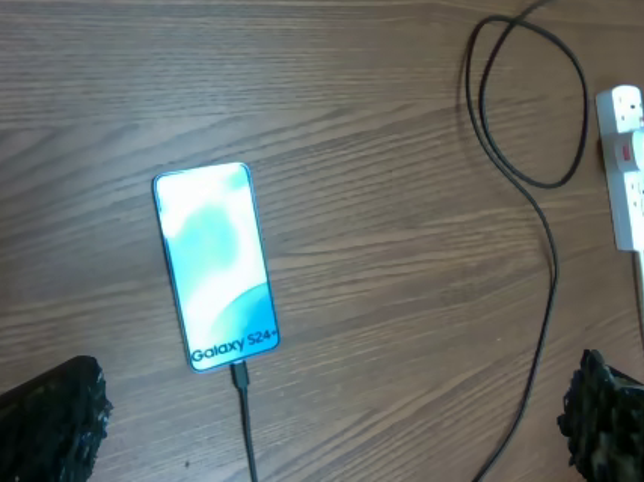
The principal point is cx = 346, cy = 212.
Report x, y, z in cm for the white adapter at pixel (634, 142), relative to the camera, with axes x right, y up, z backward. [34.0, 8.2, -57.3]
What would the coordinates of the phone be in the camera's reference frame (x right, y up, z backward), in cm? [-11.2, 1.3, -38.8]
